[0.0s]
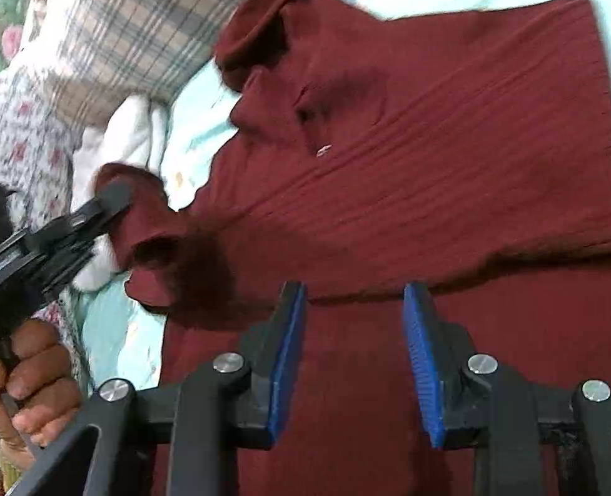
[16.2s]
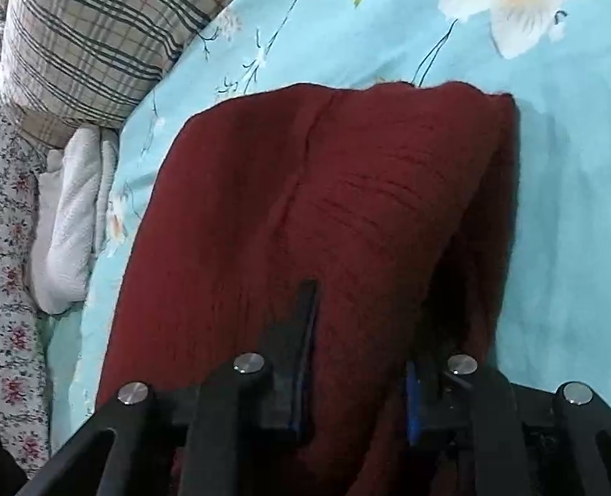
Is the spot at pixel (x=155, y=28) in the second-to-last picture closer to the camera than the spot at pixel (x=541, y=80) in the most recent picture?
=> no
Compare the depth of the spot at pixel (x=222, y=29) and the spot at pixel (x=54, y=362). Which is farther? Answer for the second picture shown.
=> the spot at pixel (x=54, y=362)
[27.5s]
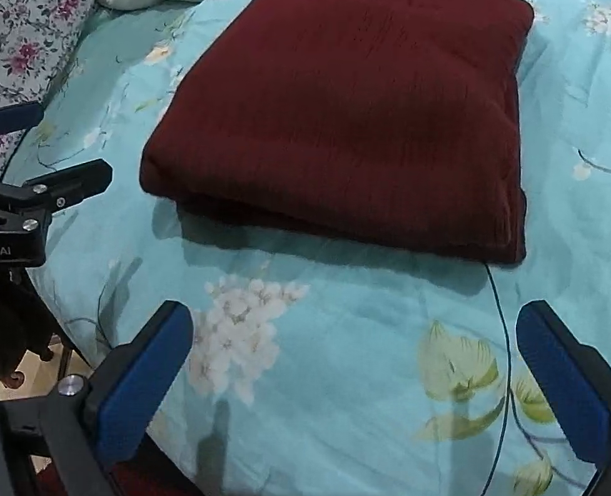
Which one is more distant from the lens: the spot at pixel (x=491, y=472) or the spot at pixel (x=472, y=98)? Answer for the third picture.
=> the spot at pixel (x=472, y=98)
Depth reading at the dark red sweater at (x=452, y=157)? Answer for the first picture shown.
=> roughly 8.5 in
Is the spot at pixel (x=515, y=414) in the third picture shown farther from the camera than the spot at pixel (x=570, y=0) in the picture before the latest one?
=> yes
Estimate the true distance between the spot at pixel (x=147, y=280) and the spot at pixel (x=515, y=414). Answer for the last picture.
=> roughly 9.2 in
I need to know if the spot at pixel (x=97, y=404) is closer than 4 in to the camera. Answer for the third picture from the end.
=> yes
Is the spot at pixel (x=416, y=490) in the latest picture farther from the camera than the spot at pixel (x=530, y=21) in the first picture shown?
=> no
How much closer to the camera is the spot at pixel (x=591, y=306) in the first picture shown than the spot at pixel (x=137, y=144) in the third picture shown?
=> 8.2 in
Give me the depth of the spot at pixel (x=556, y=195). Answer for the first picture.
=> roughly 6.0 in
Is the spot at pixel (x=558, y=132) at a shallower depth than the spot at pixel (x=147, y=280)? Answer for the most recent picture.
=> yes
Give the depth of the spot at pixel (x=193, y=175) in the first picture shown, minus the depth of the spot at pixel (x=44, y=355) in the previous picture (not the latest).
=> -5.3 in
